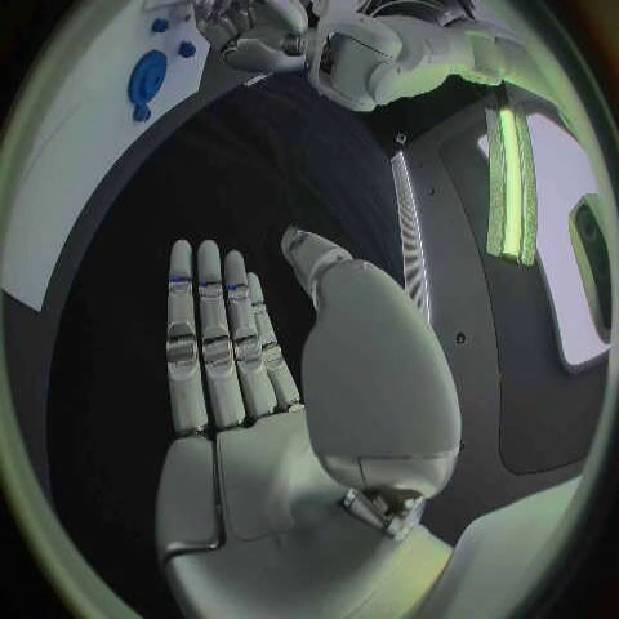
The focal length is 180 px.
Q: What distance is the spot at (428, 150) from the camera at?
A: Looks like 157.8 centimeters.
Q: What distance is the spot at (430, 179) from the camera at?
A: Looks like 155.5 centimeters.
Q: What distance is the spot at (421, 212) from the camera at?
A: Looks like 162.3 centimeters.
